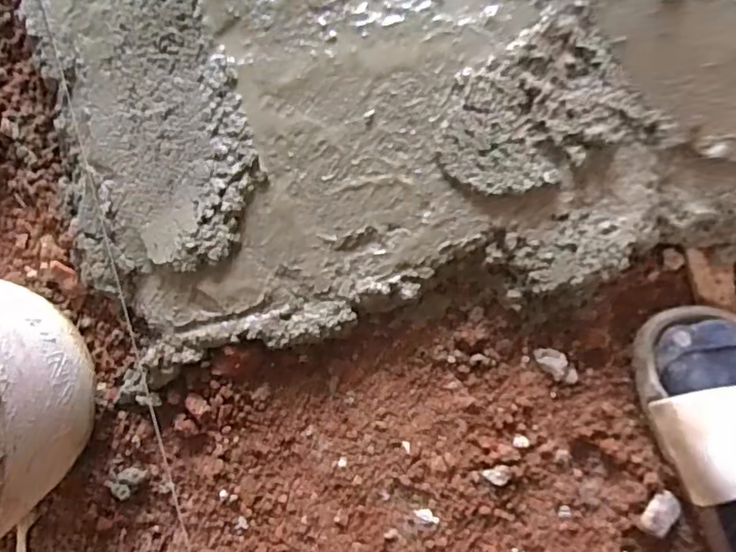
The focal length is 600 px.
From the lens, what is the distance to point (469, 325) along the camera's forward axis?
0.51 m

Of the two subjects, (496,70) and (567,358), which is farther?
(567,358)

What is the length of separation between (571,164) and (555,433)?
0.701 ft

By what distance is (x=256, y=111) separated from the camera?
18.36 inches

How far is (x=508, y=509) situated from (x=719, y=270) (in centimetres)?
25.2

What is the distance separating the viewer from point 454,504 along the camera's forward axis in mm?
502

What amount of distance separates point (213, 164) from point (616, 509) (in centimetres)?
42.5

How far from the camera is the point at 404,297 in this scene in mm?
476

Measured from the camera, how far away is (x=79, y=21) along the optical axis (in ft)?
1.53

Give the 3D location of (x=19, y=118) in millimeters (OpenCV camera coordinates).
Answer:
(-310, -140, 503)

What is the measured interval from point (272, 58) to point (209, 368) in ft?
0.84

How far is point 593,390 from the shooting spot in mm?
512

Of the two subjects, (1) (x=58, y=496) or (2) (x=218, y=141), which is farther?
(1) (x=58, y=496)

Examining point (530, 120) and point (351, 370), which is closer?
point (530, 120)

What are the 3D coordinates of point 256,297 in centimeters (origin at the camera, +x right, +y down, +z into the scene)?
(-9.1, 1.7, 47.4)

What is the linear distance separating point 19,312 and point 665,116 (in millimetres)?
489

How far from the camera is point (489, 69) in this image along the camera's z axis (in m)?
0.46

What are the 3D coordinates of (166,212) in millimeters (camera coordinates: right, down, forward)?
(-163, -51, 468)

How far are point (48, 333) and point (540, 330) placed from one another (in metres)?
0.39

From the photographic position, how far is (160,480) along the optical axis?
0.51 meters

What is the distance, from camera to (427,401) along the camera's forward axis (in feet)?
1.66
